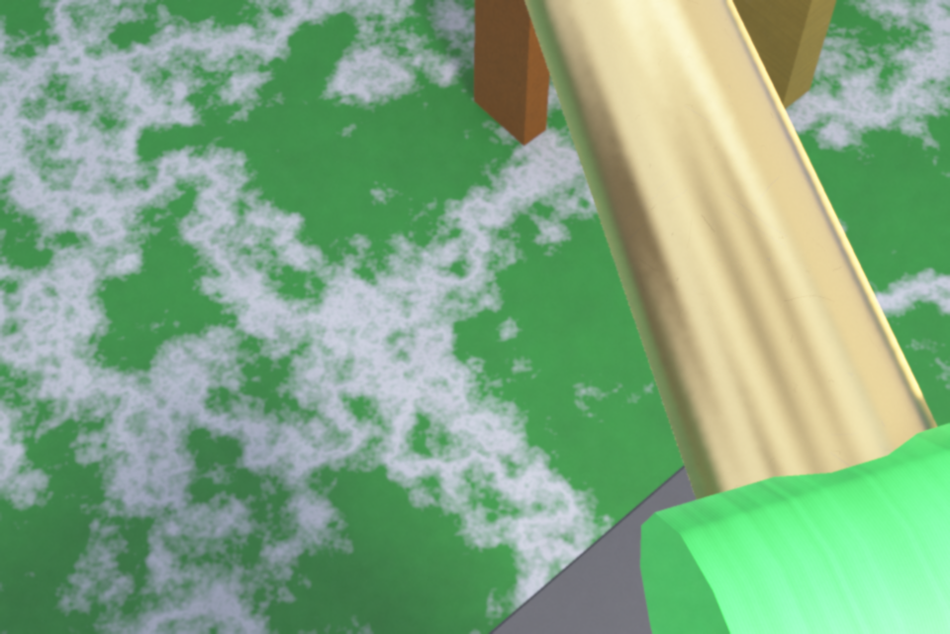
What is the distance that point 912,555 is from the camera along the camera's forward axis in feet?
0.957

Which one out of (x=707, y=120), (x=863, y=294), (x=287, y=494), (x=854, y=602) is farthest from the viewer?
(x=287, y=494)

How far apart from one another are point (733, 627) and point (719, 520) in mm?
24

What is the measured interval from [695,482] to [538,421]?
1546 mm

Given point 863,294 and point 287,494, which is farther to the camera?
point 287,494

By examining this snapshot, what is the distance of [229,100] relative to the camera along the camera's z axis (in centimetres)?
211.9

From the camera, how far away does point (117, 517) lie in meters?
1.825

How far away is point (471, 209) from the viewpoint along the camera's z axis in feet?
6.675

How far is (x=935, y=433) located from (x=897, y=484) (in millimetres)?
23

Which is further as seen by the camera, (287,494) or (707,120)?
(287,494)

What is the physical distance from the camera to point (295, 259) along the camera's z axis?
1998 mm

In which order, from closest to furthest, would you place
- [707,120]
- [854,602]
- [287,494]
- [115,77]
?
1. [854,602]
2. [707,120]
3. [287,494]
4. [115,77]

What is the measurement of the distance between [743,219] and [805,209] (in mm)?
16

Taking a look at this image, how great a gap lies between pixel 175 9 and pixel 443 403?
0.710 meters

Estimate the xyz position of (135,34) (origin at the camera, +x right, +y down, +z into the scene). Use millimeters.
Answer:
(-462, -384, 2175)

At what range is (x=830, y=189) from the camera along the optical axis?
2.051 m

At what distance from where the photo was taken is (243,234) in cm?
201.6

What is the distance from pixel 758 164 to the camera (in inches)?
14.65

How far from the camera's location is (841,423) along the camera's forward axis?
0.322 m

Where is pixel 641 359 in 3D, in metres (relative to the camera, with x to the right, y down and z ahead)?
(0.201, 0.051, 1.928)

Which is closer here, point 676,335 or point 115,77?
point 676,335

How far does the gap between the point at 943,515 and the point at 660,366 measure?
3.30 inches

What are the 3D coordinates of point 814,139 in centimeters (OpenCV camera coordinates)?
(44.4, -23.2, 209.0)
